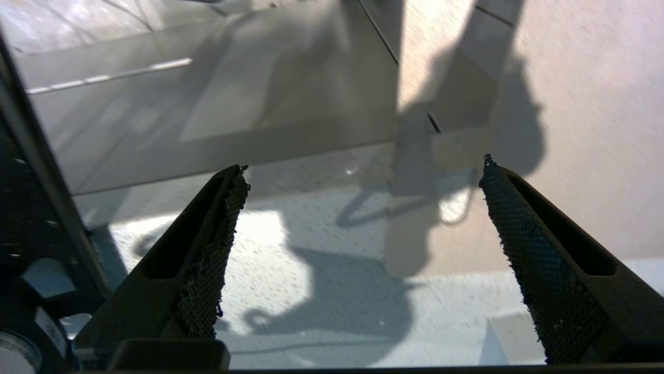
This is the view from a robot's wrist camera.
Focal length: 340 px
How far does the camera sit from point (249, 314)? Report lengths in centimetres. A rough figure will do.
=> 27
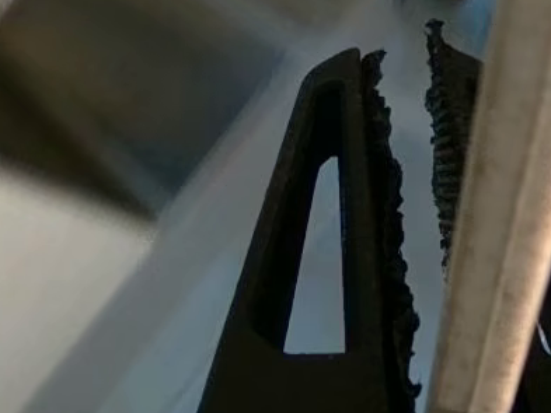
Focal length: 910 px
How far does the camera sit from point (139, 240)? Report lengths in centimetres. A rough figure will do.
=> 59
